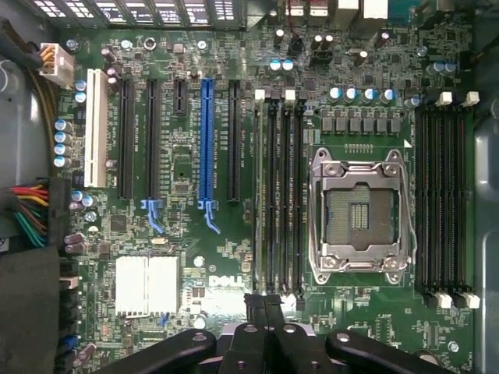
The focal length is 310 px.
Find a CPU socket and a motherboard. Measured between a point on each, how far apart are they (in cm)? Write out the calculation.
CPU socket: pixel (361, 230), depth ≈ 23.2 cm
Motherboard: pixel (248, 167), depth ≈ 23.5 cm
Difference in the image plane ≈ 9.8 cm
Depth difference = 23.5 − 23.2 = 0.3 cm
Distance = √(difference in the image plane² + depth difference²) = √(9.8² + 0.3²) = 9.8 cm
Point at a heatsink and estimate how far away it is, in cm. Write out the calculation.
Pixel: (146, 280)
Edge pixels: (115, 287), (178, 287)
Size in pixels = 178 − 115 = 63 px
Real size ≈ 4.5 cm
Distance from the camera = focal length × real size / size in pixels = 310 × 4.5 / 63 = 22.1 cm
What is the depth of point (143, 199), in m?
0.229
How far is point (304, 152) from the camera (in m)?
0.235
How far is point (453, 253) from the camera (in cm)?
23.4
